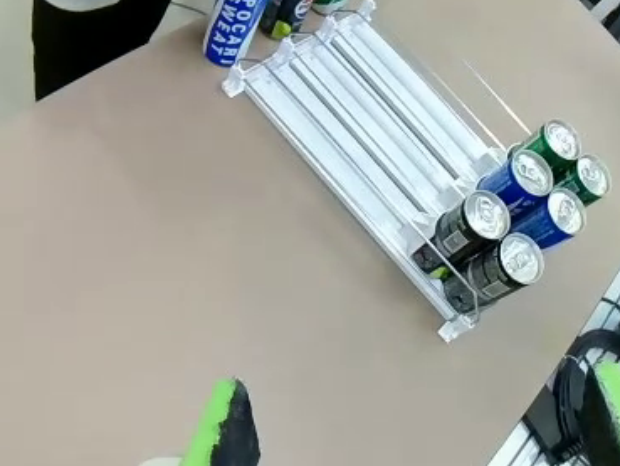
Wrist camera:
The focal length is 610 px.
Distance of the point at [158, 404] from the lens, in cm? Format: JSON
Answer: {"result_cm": 52.8}
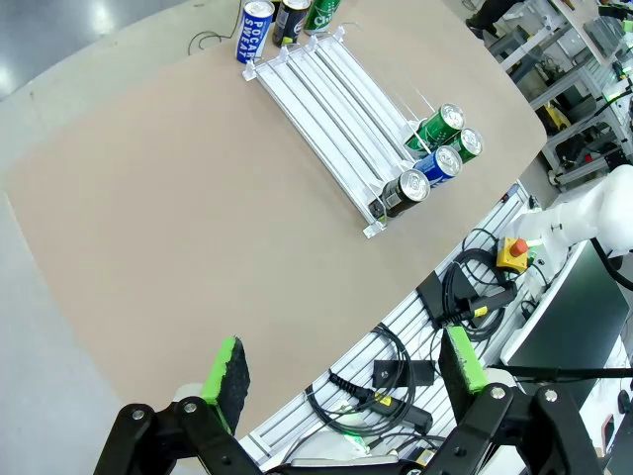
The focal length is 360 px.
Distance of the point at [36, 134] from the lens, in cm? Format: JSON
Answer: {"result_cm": 124.5}
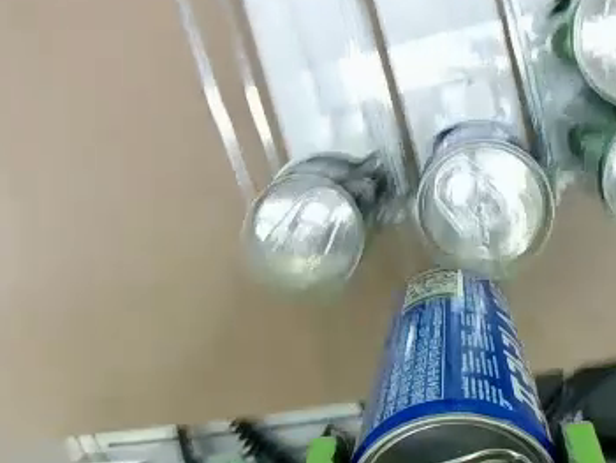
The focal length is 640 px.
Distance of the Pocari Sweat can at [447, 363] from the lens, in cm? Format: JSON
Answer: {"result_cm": 15.2}
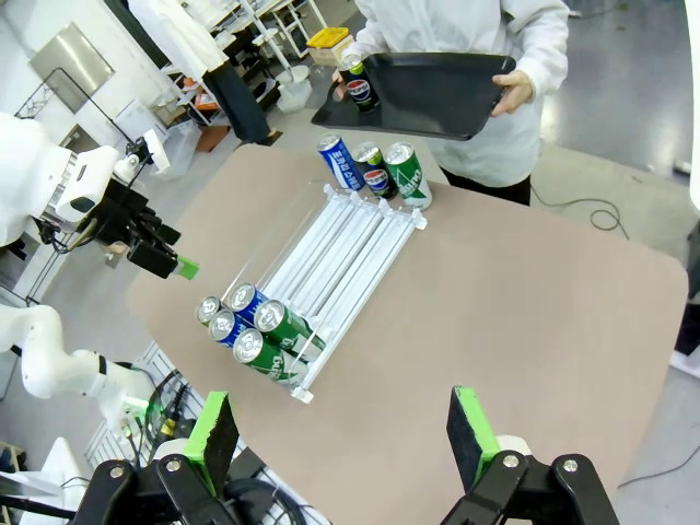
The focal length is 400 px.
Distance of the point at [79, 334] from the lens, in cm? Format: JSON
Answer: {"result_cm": 281.4}
